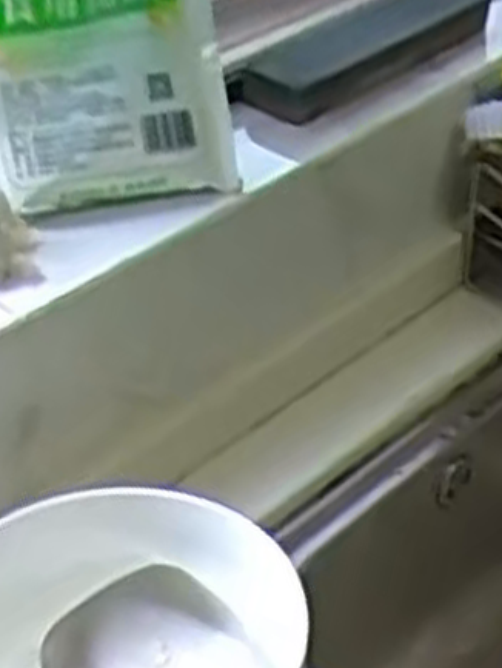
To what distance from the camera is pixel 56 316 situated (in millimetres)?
634

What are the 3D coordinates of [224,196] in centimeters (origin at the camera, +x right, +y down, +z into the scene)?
(-1.4, -7.5, 69.9)

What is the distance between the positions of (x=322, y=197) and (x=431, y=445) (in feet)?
0.560

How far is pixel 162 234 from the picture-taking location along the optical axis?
2.204ft

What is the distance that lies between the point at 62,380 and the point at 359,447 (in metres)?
0.199

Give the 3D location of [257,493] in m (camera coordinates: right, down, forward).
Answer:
(0.004, 0.097, 0.748)

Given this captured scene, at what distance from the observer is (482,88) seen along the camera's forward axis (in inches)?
31.36

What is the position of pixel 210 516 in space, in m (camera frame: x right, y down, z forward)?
(-0.020, 0.088, 0.594)

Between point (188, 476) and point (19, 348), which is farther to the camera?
point (188, 476)

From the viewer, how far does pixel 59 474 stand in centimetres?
68.1

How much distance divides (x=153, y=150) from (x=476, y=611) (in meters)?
0.408

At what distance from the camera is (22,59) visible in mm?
670

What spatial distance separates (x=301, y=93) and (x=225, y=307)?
0.142 meters

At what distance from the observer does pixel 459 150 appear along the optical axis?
80.8 centimetres

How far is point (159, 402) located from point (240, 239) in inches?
4.07

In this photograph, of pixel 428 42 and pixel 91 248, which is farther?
pixel 428 42

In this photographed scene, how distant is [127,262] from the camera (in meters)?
0.657

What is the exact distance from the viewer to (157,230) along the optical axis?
0.674 metres

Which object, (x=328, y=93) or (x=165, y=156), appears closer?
(x=165, y=156)

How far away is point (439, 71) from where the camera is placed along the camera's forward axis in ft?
2.612

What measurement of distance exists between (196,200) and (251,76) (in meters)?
0.110
